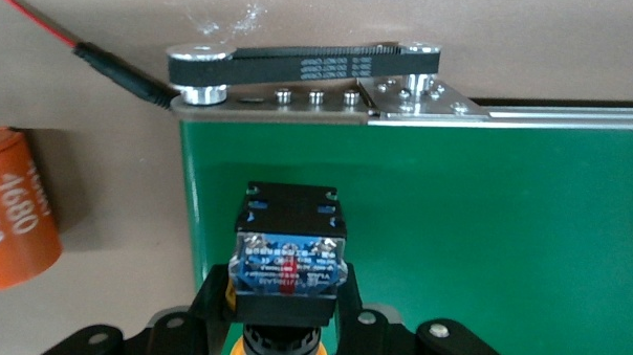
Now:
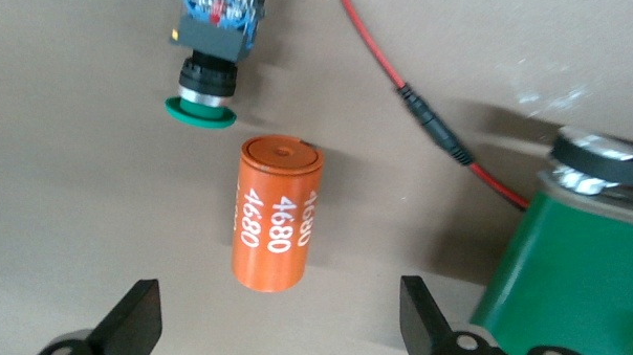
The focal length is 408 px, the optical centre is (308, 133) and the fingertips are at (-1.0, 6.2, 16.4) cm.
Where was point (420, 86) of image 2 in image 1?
[103, 43]
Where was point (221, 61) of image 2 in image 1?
out of view
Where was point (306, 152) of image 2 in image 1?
[2, 137]
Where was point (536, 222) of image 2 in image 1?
[186, 147]
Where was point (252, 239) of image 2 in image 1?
out of view
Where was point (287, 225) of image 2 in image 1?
out of view
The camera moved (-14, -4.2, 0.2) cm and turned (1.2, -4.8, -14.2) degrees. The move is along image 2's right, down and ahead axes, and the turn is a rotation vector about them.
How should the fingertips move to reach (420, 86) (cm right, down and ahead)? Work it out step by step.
In image 1: (103, 43)
Lens distortion: small
Corrected for the turn = (103, 43) rotated by (-1.2, 4.8, 14.2) degrees = (171, 13)
Disparity in x = 171 - 420 = -249 px
Pixels from centre = 171 - 308 = -137 px
Depth = (focal length × move right - pixels from centre × move ahead) / disparity = (408 × (-14) - (-137) × 0.2) / (-249) = (-5712 - (-27.4)) / (-249) = -5684.6 / (-249) = 22.8 cm
Right of the camera = (x - centre x) × depth / focal length = (420 - 308) × 22.8 / 408 = 6.3 cm
Down from the camera = (y - centre y) × depth / focal length = (86 - 133) × 22.8 / 408 = -2.6 cm
From the fingertips = (right, down, depth) - fingertips = (6.3, -2.6, 22.8) - (-1.0, 6.2, 16.4) = (7.3, -8.8, 6.4) cm
Would closing now pinch that exact spot? no
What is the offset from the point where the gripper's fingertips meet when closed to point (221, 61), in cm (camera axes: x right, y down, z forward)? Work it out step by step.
In image 1: out of view, so can't triangulate
Estimated depth ≈ 20.7 cm
Right of the camera = (x - centre x) × depth / focal length = (221 - 308) × 20.7 / 408 = -4.4 cm
Down from the camera = (y - centre y) × depth / focal length = (61 - 133) × 20.7 / 408 = -3.7 cm
From the fingertips = (right, down, depth) - fingertips = (-4.4, -3.7, 20.7) - (-1.0, 6.2, 16.4) = (-3.4, -9.9, 4.3) cm
Would closing now pinch that exact spot? no
